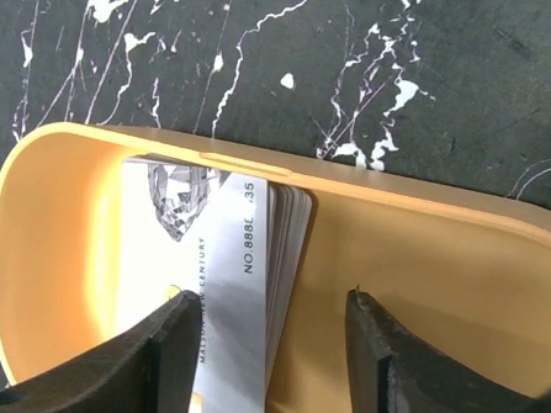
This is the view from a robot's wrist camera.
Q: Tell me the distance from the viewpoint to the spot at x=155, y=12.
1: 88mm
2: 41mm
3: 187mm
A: 3
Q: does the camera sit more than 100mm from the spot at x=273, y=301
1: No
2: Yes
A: 2
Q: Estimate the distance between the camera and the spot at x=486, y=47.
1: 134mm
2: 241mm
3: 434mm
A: 1
